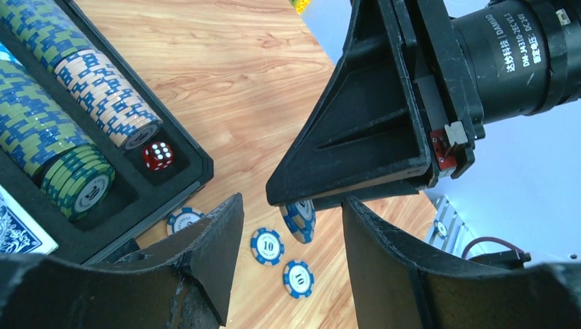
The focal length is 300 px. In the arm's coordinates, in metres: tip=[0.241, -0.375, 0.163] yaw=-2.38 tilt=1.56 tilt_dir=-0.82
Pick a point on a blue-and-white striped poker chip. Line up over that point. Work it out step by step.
Blue-and-white striped poker chip: at (186, 215)
Going straight down, the gripper lands at: (293, 202)
Error right in the picture ≈ -0.015 m
Error up in the picture ≈ 0.051 m (as if seen from straight overhead; perspective puts the point's pixel below the landing spot)
Picture right, in the arm's axes = (cos(yaw), sin(yaw)) = (cos(-2.38), sin(-2.38)) = (-0.724, -0.690)
Picture up, in the arm's axes = (-sin(yaw), cos(yaw)) = (0.690, -0.724)
Move = error right × picture right + error up × picture up = -0.015 × (-0.724, -0.690) + 0.051 × (0.690, -0.724) = (0.046, -0.027) m
New position = tip + move = (0.241, -0.375) + (0.046, -0.027) = (0.287, -0.402) m
Length of the move = √(0.046² + (-0.027)²) = 0.053 m
Lined up before moving (within 0.02 m)? 0.053 ≥ 0.02, so no
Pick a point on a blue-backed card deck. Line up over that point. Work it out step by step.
Blue-backed card deck: at (25, 238)
Going straight down, the gripper lands at: (293, 202)
Error right in the picture ≈ -0.104 m
Error up in the picture ≈ -0.014 m
Picture right, in the arm's axes = (cos(yaw), sin(yaw)) = (cos(-2.38), sin(-2.38)) = (-0.724, -0.690)
Picture up, in the arm's axes = (-sin(yaw), cos(yaw)) = (0.690, -0.724)
Move = error right × picture right + error up × picture up = -0.104 × (-0.724, -0.690) + (-0.014) × (0.690, -0.724) = (0.066, 0.082) m
New position = tip + move = (0.241, -0.375) + (0.066, 0.082) = (0.307, -0.293) m
Length of the move = √(0.066² + 0.082²) = 0.105 m
Lined up before moving (within 0.02 m)? 0.105 ≥ 0.02, so no
